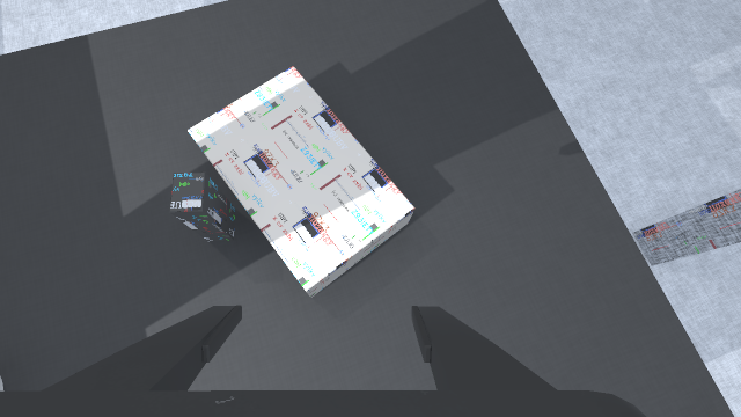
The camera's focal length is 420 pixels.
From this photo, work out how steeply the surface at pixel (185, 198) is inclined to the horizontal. Approx. 0 deg.
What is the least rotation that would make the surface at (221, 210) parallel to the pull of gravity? Approx. 0 deg.
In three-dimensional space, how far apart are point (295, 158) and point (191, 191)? Approx. 9 centimeters.
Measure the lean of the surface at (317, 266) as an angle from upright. Approx. 90 deg.
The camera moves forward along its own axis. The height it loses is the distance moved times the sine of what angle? Approx. 71 deg.
